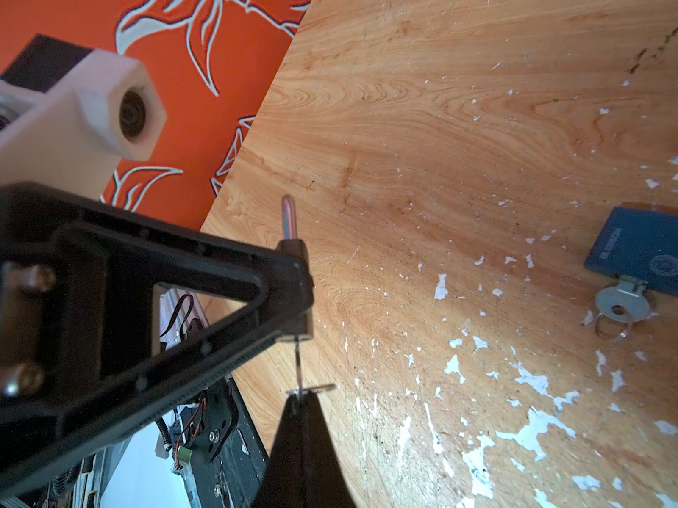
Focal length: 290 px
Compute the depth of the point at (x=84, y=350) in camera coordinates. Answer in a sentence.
Judging by eye, the point at (x=84, y=350) is 65 mm from the camera.

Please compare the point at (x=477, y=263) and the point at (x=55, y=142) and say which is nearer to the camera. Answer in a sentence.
Between the point at (x=477, y=263) and the point at (x=55, y=142), the one closer to the camera is the point at (x=55, y=142).

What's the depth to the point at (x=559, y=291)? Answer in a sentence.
The point at (x=559, y=291) appears at a camera distance of 197 mm.

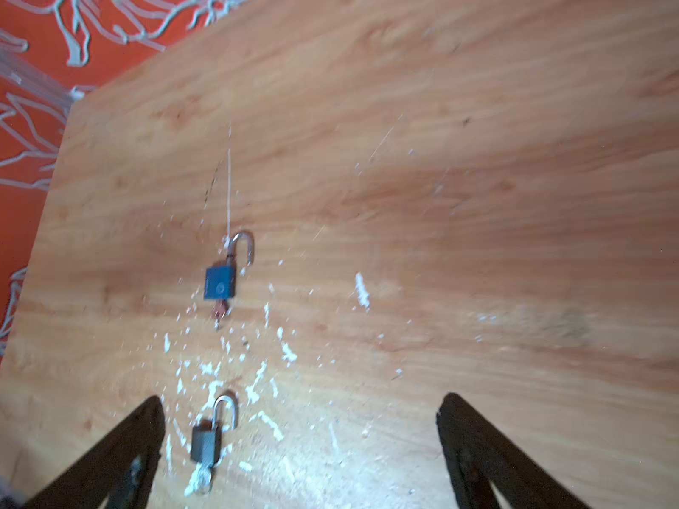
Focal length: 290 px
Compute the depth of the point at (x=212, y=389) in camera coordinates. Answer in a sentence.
Judging by eye, the point at (x=212, y=389) is 295 mm from the camera.

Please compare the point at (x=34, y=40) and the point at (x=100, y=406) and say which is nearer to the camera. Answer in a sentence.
Between the point at (x=34, y=40) and the point at (x=100, y=406), the one closer to the camera is the point at (x=100, y=406).

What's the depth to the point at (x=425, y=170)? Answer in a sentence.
The point at (x=425, y=170) appears at a camera distance of 261 mm.

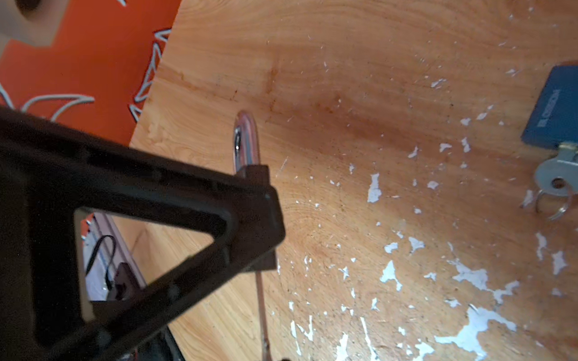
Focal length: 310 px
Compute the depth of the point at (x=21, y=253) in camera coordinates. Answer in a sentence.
Judging by eye, the point at (x=21, y=253) is 61 mm from the camera.

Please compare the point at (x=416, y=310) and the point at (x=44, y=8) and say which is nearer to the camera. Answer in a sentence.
Between the point at (x=416, y=310) and the point at (x=44, y=8), the one closer to the camera is the point at (x=44, y=8).

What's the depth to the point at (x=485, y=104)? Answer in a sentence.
The point at (x=485, y=104) appears at a camera distance of 186 mm.

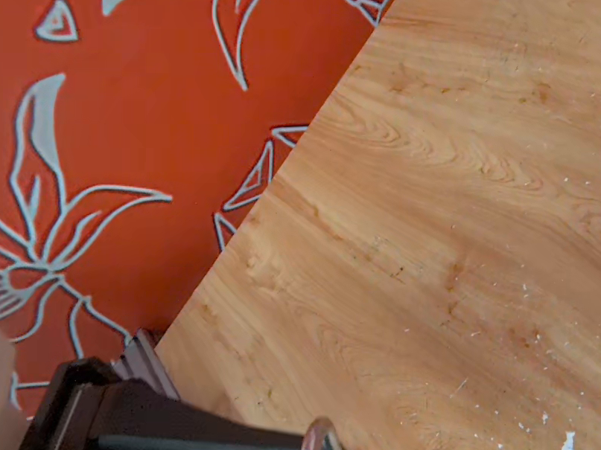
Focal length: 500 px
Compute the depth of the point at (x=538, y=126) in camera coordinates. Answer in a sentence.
Judging by eye, the point at (x=538, y=126) is 439 mm from the camera.

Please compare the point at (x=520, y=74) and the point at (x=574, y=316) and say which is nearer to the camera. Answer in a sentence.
Between the point at (x=520, y=74) and the point at (x=574, y=316), the one closer to the camera is the point at (x=574, y=316).

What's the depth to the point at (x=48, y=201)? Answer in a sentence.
The point at (x=48, y=201) appears at a camera distance of 633 mm.

